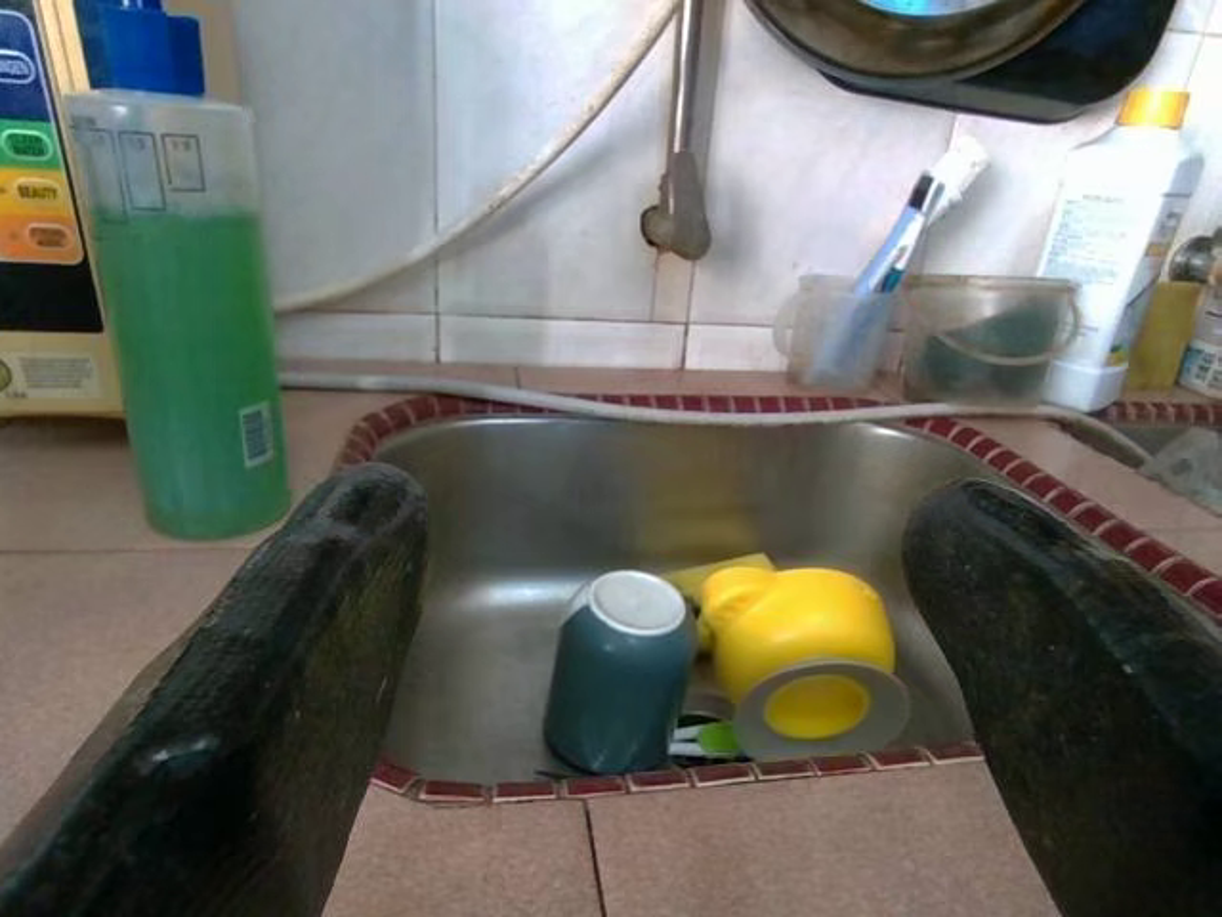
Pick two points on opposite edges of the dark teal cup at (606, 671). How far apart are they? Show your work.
Physical size ≈ 7.4 cm
Edges: (553, 661), (687, 686)
Size in pixels = √((687 - 553)² + (686 - 661)²) = 136 px
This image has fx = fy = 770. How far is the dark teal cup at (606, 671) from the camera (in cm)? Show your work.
Distance from the camera = focal length × physical size / size in pixels = 770 × 7.4 / 136 = 41.9 cm
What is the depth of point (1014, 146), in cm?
59.4
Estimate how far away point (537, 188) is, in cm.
53.7
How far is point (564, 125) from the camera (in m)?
0.524
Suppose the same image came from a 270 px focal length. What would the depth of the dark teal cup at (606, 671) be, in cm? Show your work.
Distance from the camera = focal length × physical size / size in pixels = 270 × 7.4 / 136 = 14.7 cm
